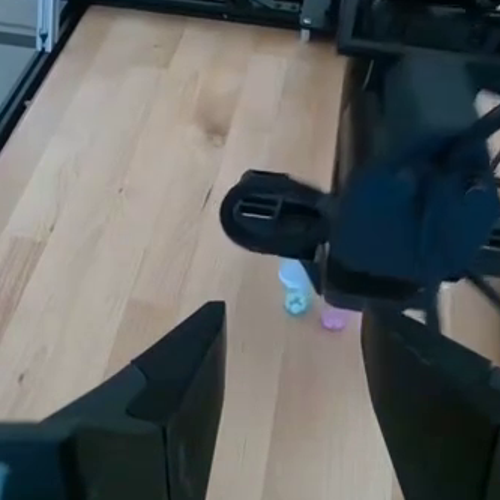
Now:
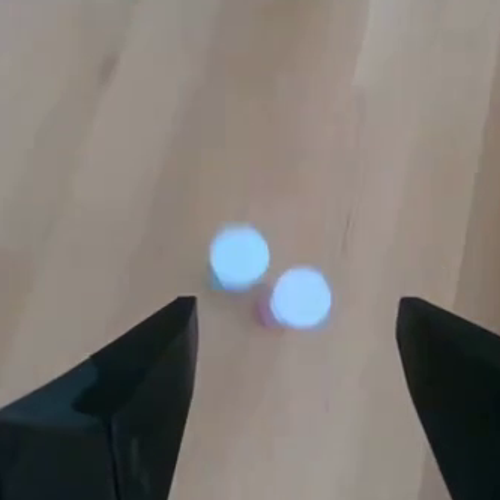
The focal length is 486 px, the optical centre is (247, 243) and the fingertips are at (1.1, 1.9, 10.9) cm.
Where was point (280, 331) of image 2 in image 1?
[337, 334]
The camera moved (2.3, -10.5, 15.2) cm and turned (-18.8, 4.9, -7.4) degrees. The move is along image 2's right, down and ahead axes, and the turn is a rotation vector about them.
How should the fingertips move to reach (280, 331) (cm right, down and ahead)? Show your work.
In image 1: (337, 334)
Lens distortion: small
Corrected for the turn = (337, 334) rotated by (18.8, -4.9, 7.4) degrees = (292, 181)
Parallax in y = 181 - 331 = -150 px
Pixels from centre = 181 - 243 = -62 px
Depth = (focal length * move down - pixels from centre * move ahead) / parallax = (486 * (-10.5) - (-62) * 15.2) / (-150) = (-5103 - (-942.4)) / (-150) = -4160.6 / (-150) = 27.7 cm
Right of the camera = (x - centre x) * depth / focal length = (280 - 247) * 27.7 / 486 = 1.9 cm
Down from the camera = (y - centre y) * depth / focal length = (331 - 243) * 27.7 / 486 = 5.0 cm
From the fingertips = (right, down, depth) - fingertips = (1.9, 5.0, 27.7) - (1.1, 1.9, 10.9) = (0.8, 3.1, 16.8) cm
Between the fingers? no
